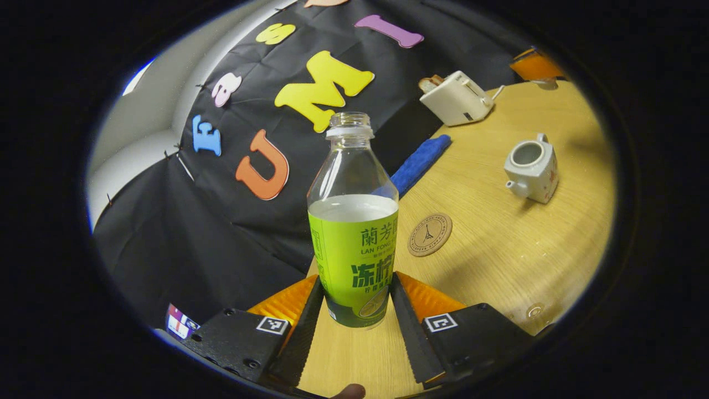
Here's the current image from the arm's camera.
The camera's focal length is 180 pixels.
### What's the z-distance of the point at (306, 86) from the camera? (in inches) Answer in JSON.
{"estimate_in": 20.7}

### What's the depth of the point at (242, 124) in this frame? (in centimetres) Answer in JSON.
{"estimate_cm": 63.2}

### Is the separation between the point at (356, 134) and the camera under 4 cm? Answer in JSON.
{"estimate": false}

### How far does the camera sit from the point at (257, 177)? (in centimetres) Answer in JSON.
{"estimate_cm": 70.1}

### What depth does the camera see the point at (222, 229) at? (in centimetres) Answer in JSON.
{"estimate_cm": 74.4}

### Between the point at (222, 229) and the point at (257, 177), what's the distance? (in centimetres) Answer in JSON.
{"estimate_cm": 39.7}

